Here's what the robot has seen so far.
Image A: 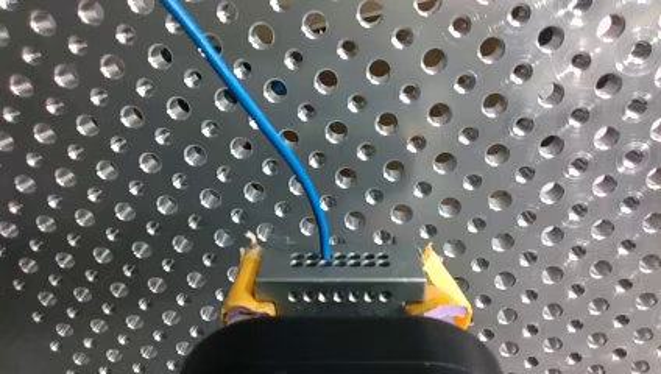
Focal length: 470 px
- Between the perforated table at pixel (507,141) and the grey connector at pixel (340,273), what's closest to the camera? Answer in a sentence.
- The nearer one is the grey connector.
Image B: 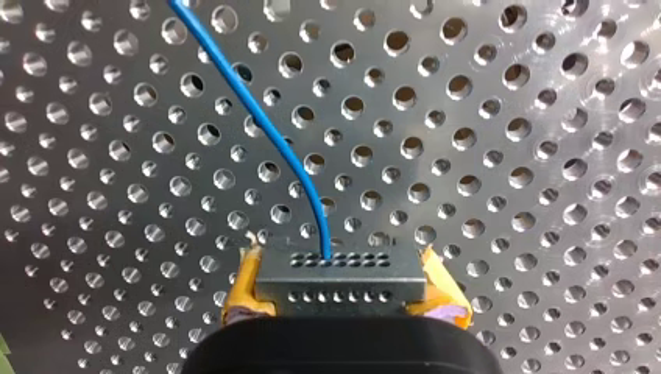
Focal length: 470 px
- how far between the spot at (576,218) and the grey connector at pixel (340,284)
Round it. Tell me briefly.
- Somewhere around 5 inches.
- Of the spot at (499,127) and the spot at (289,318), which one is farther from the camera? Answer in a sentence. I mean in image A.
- The spot at (499,127) is the farther one.
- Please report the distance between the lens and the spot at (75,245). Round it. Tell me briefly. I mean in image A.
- Roughly 9 inches.
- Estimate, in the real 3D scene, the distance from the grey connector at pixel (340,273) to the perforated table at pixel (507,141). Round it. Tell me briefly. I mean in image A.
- Estimated: 4 inches.
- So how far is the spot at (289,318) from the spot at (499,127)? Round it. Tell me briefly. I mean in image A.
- About 5 inches, straight-line.
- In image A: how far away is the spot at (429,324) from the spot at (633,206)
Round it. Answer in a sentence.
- I get 6 inches.
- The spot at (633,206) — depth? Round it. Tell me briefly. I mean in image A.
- Approximately 8 inches.
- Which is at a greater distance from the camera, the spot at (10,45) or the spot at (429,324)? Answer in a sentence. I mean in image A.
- The farther one is the spot at (10,45).
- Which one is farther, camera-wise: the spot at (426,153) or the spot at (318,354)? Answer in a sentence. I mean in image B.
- The spot at (426,153), it's more distant.
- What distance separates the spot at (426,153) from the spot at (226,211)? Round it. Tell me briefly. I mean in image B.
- ~4 inches
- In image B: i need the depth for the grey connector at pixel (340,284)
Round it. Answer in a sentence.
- It's about 5 inches away.
